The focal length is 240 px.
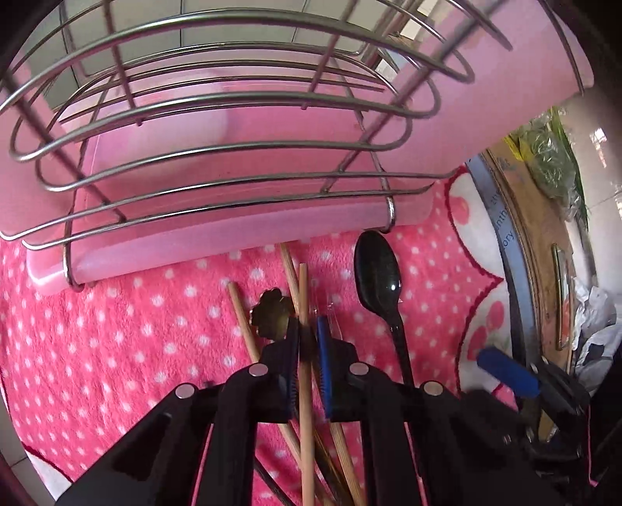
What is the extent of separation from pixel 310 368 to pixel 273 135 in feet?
0.484

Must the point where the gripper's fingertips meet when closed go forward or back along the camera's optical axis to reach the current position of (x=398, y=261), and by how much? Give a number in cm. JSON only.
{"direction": "forward", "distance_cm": 3.3}

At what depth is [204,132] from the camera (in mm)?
133

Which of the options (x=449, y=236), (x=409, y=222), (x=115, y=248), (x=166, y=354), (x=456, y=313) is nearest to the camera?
(x=115, y=248)

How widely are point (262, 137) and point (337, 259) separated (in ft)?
0.315

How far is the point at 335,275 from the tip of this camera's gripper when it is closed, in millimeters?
36

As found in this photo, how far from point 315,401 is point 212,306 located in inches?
3.14

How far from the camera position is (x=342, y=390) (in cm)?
7.6

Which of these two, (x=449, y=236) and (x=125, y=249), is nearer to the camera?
(x=125, y=249)

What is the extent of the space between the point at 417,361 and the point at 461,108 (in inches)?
6.17

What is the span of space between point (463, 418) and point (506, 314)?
0.658 feet

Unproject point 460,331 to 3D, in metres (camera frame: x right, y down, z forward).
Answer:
(0.125, 0.056, 0.165)

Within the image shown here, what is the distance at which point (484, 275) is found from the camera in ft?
0.607

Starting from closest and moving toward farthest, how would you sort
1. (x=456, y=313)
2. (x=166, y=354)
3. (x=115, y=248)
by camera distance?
(x=115, y=248) < (x=166, y=354) < (x=456, y=313)

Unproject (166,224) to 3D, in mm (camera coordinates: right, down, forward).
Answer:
(-63, -17, 91)

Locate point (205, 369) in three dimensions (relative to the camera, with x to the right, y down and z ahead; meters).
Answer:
(-0.056, 0.058, 0.113)

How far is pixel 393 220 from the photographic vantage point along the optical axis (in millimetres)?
125

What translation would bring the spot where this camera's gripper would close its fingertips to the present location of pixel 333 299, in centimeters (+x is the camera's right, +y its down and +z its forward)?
(1.5, -1.4, 1.3)

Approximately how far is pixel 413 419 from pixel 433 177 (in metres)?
0.112

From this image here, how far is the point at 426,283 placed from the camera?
0.544ft

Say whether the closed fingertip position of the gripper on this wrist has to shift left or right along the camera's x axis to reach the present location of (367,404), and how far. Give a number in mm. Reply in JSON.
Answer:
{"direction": "right", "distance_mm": 19}

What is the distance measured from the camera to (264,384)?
0.250 ft

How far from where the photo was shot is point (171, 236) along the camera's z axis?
0.092 m

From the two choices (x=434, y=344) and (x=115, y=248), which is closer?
(x=115, y=248)

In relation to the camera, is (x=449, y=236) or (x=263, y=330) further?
(x=449, y=236)

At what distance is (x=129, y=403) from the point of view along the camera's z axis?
0.092 m

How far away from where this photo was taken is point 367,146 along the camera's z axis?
2.89 inches
